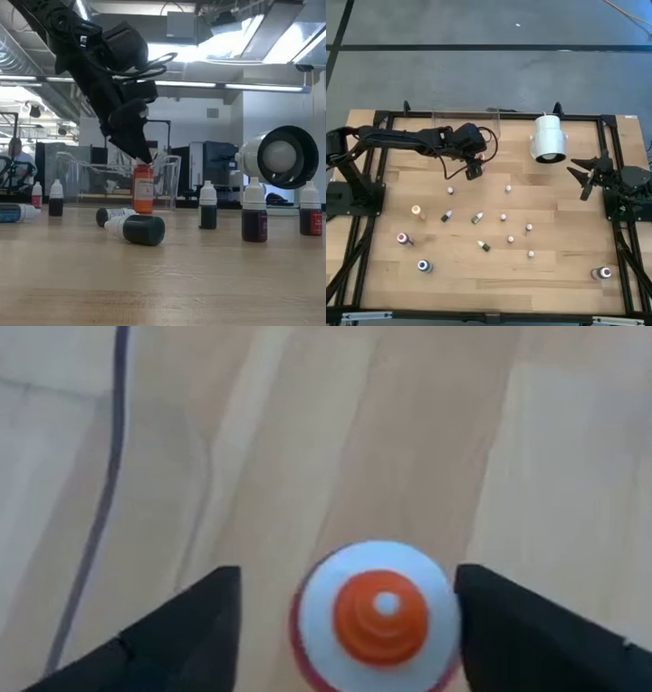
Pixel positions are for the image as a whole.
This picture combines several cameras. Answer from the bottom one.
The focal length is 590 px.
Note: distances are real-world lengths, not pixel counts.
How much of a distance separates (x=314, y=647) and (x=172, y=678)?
0.037 metres

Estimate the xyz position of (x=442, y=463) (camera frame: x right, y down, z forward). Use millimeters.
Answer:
(41, -16, 213)

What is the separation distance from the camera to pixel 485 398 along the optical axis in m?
0.217

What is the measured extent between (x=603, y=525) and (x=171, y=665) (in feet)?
0.583

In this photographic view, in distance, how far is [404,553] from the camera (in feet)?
0.332

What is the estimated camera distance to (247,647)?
0.196 meters

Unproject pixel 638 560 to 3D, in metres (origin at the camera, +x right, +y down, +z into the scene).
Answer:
(0.103, 0.017, 0.202)

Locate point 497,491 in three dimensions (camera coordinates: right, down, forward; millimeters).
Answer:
(59, -6, 209)

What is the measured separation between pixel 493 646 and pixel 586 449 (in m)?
0.143

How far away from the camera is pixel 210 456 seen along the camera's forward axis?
215 millimetres

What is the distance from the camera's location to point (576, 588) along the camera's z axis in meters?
0.200

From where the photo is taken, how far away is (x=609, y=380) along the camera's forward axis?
8.53 inches

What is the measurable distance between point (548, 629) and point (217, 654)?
0.045 m

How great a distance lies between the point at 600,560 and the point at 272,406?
12.4cm

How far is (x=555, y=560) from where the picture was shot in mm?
203

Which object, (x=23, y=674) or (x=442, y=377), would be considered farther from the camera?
(x=442, y=377)

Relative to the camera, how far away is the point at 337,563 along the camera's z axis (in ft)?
0.336

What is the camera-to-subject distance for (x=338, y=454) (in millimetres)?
214

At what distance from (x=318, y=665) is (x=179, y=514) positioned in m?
0.124
